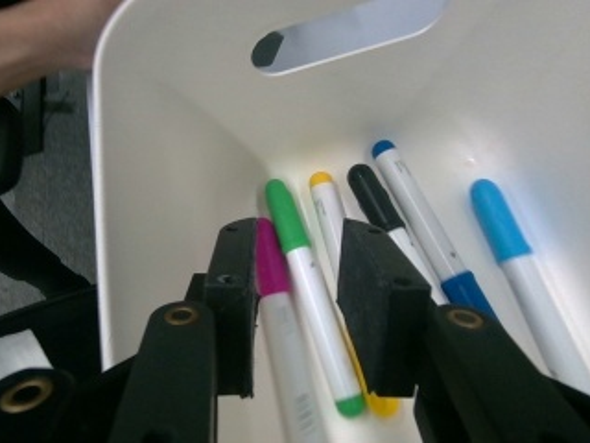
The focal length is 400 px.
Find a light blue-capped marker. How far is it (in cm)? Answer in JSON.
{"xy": [506, 229], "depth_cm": 20.8}
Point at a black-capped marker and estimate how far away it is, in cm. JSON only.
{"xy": [371, 209], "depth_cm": 22.6}
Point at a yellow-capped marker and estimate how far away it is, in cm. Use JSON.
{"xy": [325, 209], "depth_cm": 23.7}
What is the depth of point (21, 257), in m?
0.434
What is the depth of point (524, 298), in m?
0.201
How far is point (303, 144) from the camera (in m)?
0.237
